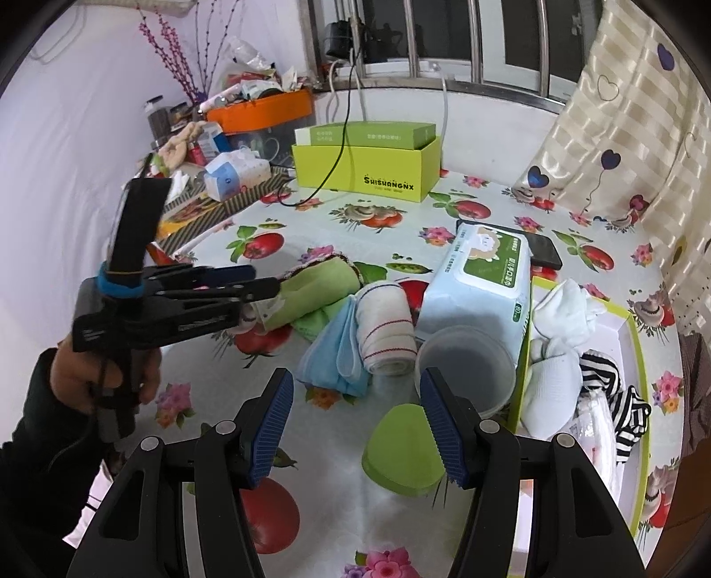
Range to the surface at column 324, row 237? Say it as you would aloud. -> Thirty-nine centimetres.
ok so the surface at column 365, row 410 and the surface at column 365, row 226, which one is further away from the camera in this shot -> The surface at column 365, row 226.
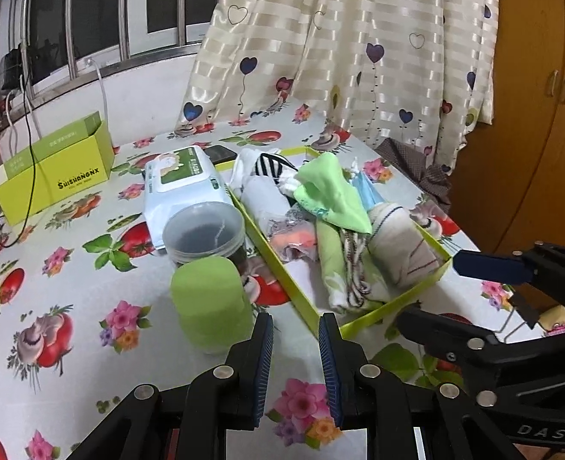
Range to the surface at column 146, row 158? Say it as you would aloud. -> Forty-eight centimetres.
ok so the surface at column 468, row 146 and the surface at column 111, row 209, which one is further away from the camera in this shot -> The surface at column 468, row 146.
